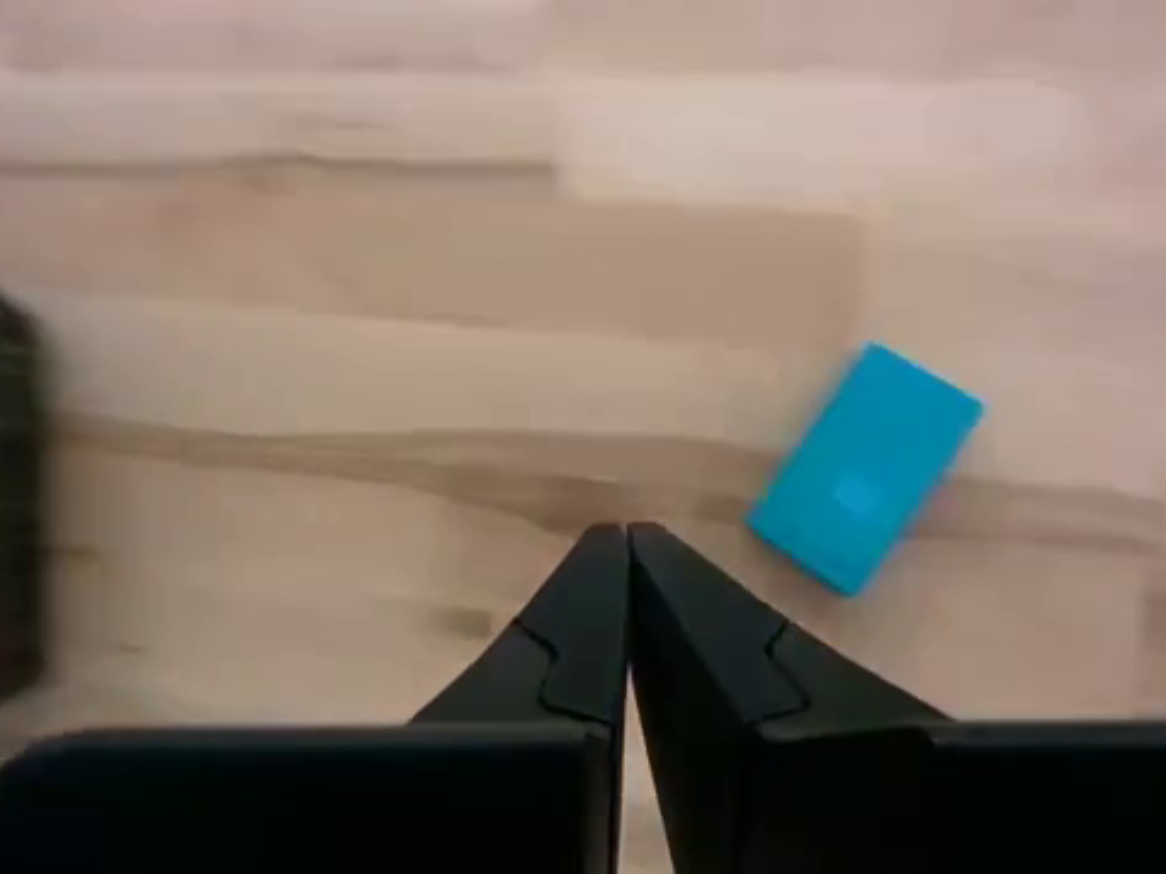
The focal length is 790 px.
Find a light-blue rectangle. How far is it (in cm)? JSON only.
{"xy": [868, 467], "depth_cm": 21.6}
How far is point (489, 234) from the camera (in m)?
0.262
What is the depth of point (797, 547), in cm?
21.5
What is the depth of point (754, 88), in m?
0.253
